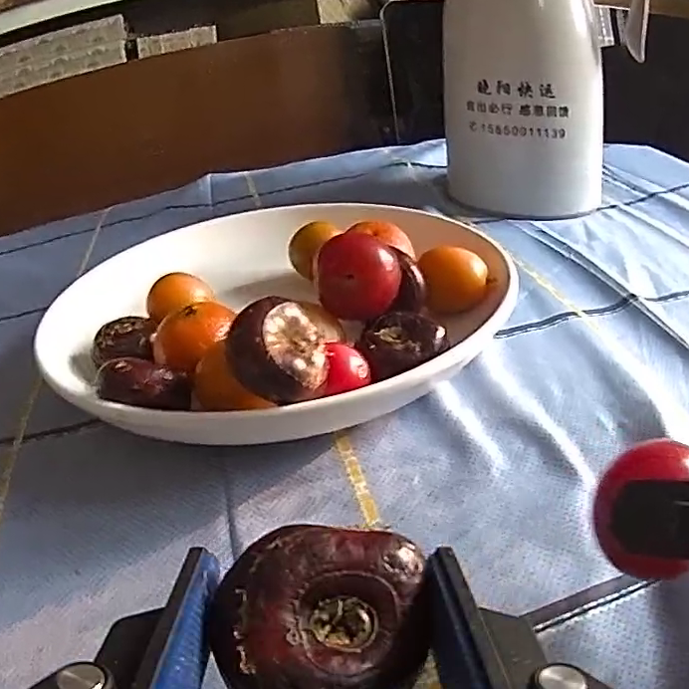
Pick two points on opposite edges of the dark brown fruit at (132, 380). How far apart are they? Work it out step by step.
Physical size ~ 4.0 cm
Edge pixels: (98, 375), (191, 391)
Apparent size = sqrt((191 - 98)**2 + (391 - 375)**2) = 94 px
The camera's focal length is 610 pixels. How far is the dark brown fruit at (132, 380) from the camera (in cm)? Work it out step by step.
Distance = focal length * physical size / apparent size = 610 * 4.0 / 94 = 26.0 cm
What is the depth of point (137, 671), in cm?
8.1
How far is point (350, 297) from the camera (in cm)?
27.1
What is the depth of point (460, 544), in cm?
20.9
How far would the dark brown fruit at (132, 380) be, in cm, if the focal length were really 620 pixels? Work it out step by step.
Distance = focal length * physical size / apparent size = 620 * 4.0 / 94 = 26.4 cm
